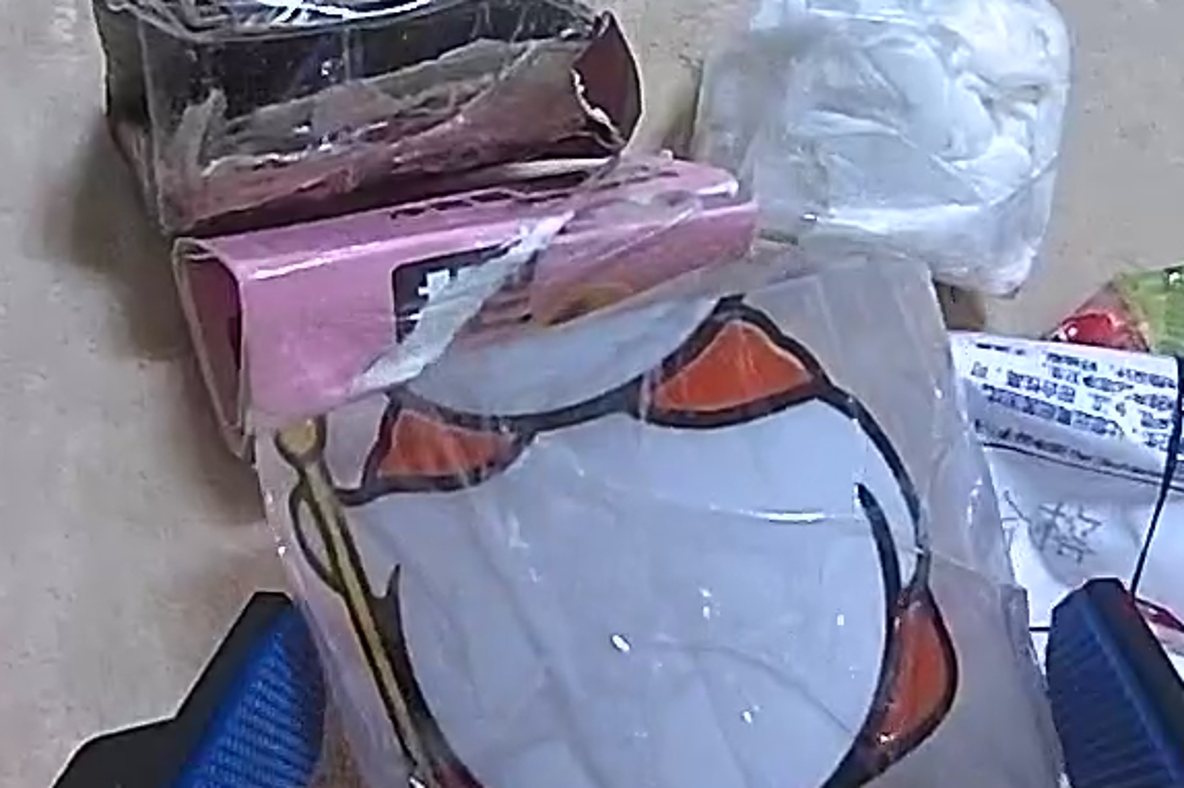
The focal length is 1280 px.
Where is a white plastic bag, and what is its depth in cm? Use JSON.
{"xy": [875, 104], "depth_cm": 17.1}
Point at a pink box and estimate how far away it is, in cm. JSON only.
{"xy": [302, 308], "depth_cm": 12.2}
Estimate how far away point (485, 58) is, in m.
0.135
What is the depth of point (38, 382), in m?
0.137
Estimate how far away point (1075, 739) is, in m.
0.105
